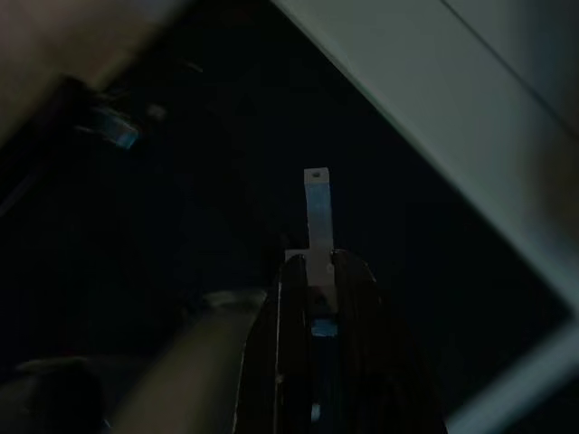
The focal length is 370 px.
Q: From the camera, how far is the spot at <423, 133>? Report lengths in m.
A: It's 0.524 meters away.
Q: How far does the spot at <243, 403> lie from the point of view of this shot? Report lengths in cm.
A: Its depth is about 6.3 centimeters.
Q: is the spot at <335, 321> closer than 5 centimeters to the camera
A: no
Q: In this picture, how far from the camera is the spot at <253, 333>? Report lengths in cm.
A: Roughly 7.6 centimeters.
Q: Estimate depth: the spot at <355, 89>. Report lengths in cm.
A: The camera is 53.5 centimeters from the spot at <355, 89>.
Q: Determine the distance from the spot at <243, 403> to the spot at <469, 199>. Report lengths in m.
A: Roughly 0.525 meters in a straight line.
